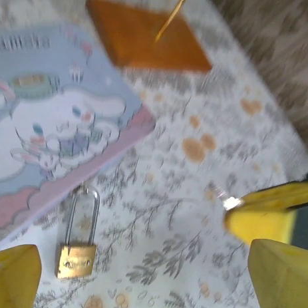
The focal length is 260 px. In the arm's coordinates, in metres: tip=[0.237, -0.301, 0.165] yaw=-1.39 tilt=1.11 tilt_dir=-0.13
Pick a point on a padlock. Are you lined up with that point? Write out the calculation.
Padlock: pixel (78, 233)
Going straight down, the gripper lands at: (45, 292)
Error right in the image ≈ 0.020 m
Error up in the image ≈ 0.049 m
Image right, in the arm's axes = (cos(yaw), sin(yaw)) = (cos(-1.39), sin(-1.39)) = (0.180, -0.984)
Image up, in the arm's axes = (-sin(yaw), cos(yaw)) = (0.984, 0.180)
Move = error right · image right + error up · image up = 0.020 · (0.180, -0.984) + 0.049 · (0.984, 0.180) = (0.052, -0.011) m
New position = tip + move = (0.237, -0.301) + (0.052, -0.011) = (0.289, -0.312) m
Distance to move = √(0.052² + (-0.011)²) = 0.053 m
Lined up (within 0.02 m)? 0.053 ≥ 0.02, so no
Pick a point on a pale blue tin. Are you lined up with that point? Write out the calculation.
Pale blue tin: pixel (24, 147)
Going straight down, the gripper lands at: (45, 292)
Error right in the image ≈ -0.045 m
Error up in the image ≈ 0.074 m
Image right, in the arm's axes = (cos(yaw), sin(yaw)) = (cos(-1.39), sin(-1.39)) = (0.180, -0.984)
Image up, in the arm's axes = (-sin(yaw), cos(yaw)) = (0.984, 0.180)
Move = error right · image right + error up · image up = -0.045 · (0.180, -0.984) + 0.074 · (0.984, 0.180) = (0.065, 0.058) m
New position = tip + move = (0.237, -0.301) + (0.065, 0.058) = (0.302, -0.243) m
Distance to move = √(0.065² + 0.058²) = 0.087 m
Lined up (within 0.02 m)? 0.087 ≥ 0.02, so no
